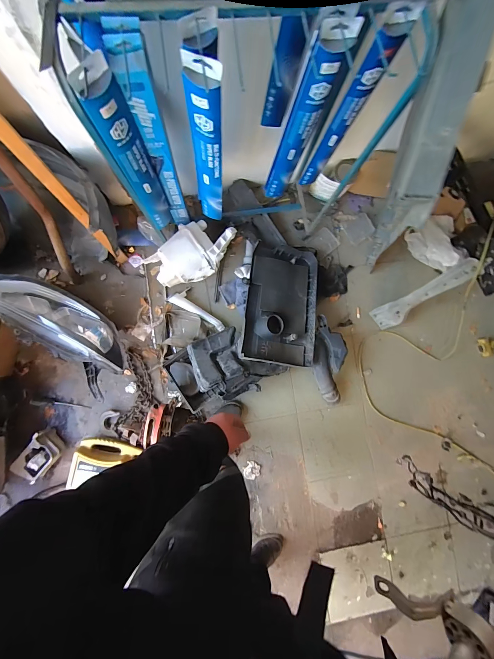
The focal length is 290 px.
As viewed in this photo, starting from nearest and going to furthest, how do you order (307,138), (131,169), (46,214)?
(131,169) < (307,138) < (46,214)

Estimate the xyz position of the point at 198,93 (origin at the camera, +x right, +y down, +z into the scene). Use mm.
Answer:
(-78, -384, 479)

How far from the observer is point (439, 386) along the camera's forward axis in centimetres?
133.2

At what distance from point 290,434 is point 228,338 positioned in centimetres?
51.7

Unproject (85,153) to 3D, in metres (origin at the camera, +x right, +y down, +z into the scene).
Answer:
(-0.522, -0.570, 0.951)

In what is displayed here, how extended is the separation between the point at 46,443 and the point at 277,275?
113.2cm

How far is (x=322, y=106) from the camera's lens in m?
0.600

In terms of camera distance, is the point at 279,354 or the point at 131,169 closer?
the point at 131,169

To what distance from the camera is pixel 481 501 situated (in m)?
1.315

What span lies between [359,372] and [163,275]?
94.0 cm

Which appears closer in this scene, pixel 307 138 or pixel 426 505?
pixel 307 138

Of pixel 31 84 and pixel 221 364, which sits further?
pixel 221 364

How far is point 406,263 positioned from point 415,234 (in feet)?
0.427

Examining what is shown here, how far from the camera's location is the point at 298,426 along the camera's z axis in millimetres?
1292

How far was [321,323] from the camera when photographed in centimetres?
120.0

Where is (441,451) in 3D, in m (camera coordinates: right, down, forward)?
(0.879, 0.552, 1.328)

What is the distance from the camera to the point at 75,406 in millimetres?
1222

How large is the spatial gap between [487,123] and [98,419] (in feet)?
6.292

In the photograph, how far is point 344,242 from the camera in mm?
1314

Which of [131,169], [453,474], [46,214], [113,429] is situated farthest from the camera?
[453,474]

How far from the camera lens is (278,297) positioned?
3.851ft

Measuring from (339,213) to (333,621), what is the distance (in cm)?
180.7

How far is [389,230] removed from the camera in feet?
2.504
